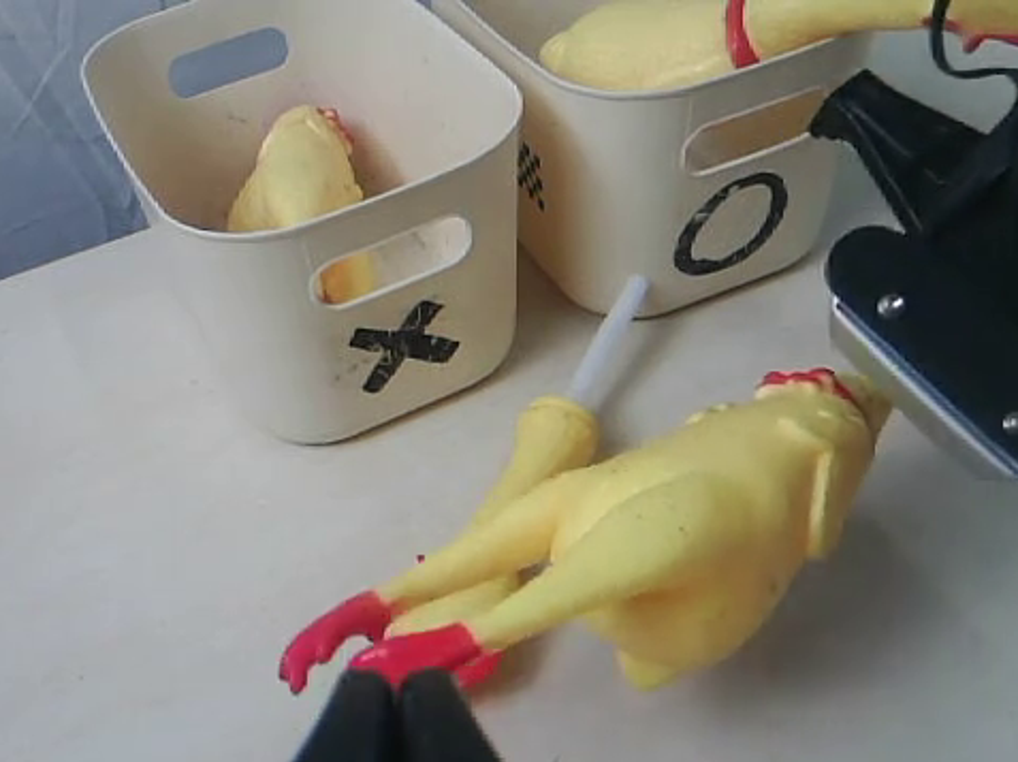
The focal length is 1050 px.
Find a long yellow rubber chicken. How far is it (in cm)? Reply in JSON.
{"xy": [677, 543], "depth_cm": 32.1}
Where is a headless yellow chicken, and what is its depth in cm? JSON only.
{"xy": [301, 180], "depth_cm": 57.7}
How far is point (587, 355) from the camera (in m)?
0.53
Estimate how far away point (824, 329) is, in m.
0.56
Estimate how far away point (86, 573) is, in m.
0.52
